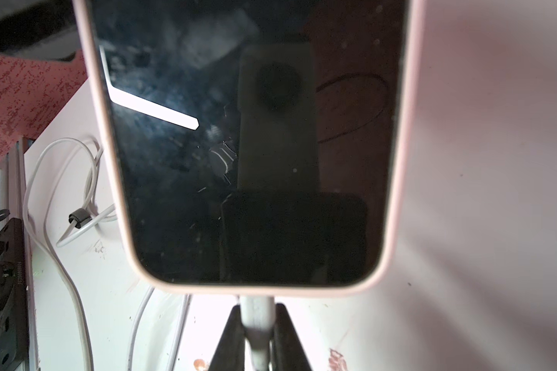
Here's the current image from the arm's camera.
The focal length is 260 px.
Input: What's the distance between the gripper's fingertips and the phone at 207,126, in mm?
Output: About 70 mm.
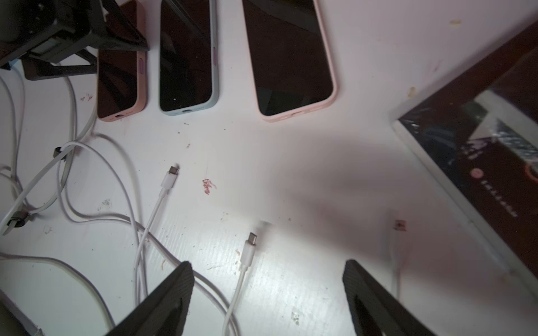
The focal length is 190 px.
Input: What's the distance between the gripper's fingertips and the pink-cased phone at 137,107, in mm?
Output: About 234 mm.
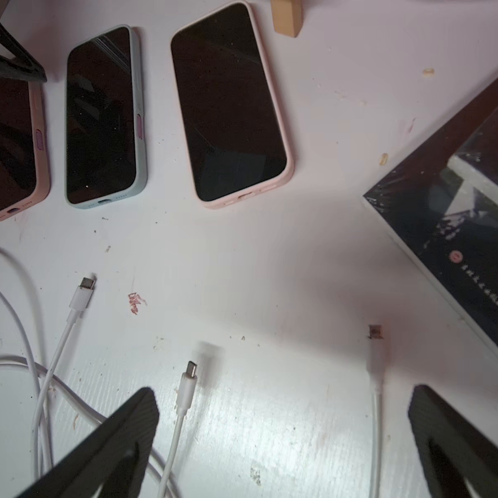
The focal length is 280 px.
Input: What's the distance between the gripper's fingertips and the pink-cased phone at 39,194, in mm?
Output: About 271 mm.
